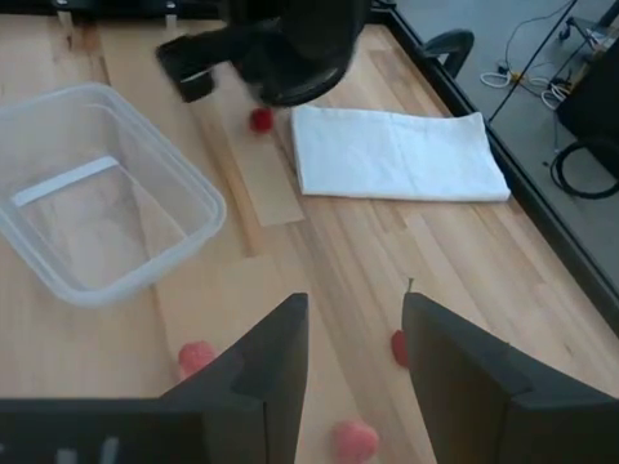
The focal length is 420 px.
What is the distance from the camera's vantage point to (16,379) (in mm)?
255

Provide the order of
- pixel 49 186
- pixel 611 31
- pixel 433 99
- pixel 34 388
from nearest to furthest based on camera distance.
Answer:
pixel 34 388
pixel 49 186
pixel 433 99
pixel 611 31

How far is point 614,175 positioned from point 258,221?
85.29 inches

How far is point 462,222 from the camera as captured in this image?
1.378ft

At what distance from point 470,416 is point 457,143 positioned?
44.4cm

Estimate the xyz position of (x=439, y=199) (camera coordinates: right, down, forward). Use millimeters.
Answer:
(133, -34, 425)

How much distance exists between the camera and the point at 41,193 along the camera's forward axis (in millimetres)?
328

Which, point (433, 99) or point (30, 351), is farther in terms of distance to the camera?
point (433, 99)

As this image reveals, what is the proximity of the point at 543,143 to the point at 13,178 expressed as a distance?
223.3 centimetres

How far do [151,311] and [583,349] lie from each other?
368 mm

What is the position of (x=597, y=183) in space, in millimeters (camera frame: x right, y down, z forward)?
(1327, -223, 1871)

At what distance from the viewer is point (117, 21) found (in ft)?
1.538

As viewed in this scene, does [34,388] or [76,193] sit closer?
[34,388]

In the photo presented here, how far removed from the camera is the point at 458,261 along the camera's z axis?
0.390 metres

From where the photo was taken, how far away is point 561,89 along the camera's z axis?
2.367m

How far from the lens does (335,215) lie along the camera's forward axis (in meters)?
0.385

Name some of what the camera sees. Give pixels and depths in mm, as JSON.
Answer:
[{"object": "tupperware", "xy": [81, 193], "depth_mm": 336}, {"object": "cherry", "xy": [262, 119], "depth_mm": 426}]

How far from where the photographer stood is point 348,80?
1.671 feet
